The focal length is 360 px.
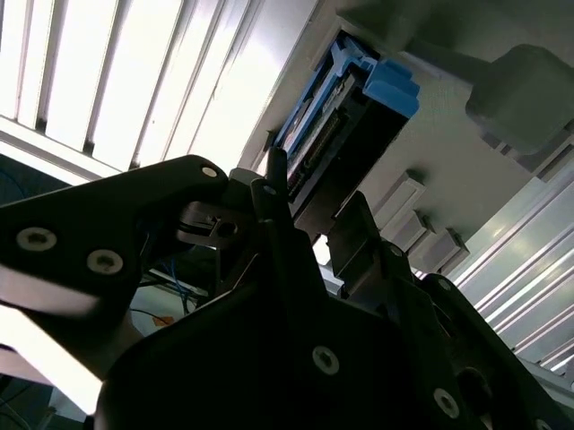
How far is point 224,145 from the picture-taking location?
0.944ft

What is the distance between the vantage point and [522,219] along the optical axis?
0.30 metres

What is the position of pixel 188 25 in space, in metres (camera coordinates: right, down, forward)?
(-0.067, -0.130, 0.244)

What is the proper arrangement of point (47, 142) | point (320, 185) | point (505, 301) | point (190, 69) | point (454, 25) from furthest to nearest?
point (505, 301)
point (47, 142)
point (190, 69)
point (454, 25)
point (320, 185)

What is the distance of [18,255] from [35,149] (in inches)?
11.81

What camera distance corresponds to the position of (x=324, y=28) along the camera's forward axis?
0.773 feet

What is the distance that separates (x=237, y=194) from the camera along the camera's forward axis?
11.4 cm

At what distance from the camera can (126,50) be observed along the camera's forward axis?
0.26m

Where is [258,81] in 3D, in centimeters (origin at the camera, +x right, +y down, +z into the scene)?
(-2.0, -9.7, 26.0)

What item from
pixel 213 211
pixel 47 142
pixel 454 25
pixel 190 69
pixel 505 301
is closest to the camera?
pixel 213 211

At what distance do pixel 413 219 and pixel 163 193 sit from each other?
0.24 metres

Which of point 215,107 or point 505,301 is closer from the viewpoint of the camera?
point 215,107

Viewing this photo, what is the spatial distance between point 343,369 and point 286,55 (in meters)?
0.23

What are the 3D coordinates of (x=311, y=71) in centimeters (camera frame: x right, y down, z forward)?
(1.8, -9.8, 24.5)

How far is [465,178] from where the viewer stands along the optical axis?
0.28 metres

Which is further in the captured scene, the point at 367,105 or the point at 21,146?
the point at 21,146

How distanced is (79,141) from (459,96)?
0.986 feet

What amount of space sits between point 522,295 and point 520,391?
1.027 feet

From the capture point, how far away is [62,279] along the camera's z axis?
62 millimetres

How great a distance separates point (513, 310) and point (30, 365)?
40.6 cm

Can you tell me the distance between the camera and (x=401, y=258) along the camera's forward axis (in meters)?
0.12

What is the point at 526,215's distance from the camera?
29.9 centimetres

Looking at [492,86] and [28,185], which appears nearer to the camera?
[492,86]
